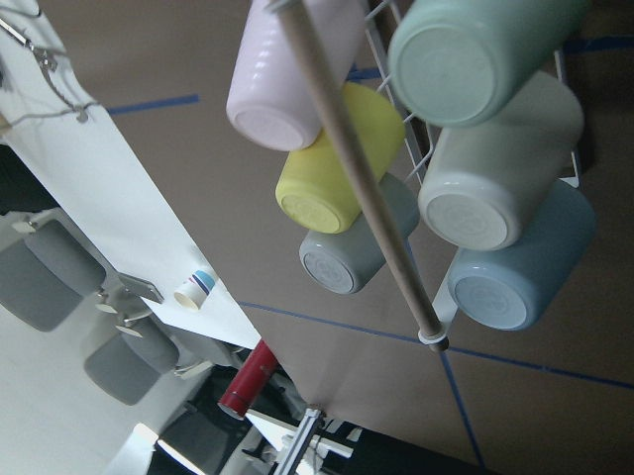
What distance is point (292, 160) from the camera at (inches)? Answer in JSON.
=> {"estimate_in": 11.9}
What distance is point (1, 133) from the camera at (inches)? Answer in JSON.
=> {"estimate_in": 43.1}
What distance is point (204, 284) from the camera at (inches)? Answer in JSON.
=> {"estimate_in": 42.3}
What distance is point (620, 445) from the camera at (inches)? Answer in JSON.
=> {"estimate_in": 23.7}
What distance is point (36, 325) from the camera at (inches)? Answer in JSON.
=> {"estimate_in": 91.6}
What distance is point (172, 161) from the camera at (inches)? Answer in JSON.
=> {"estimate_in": 25.5}
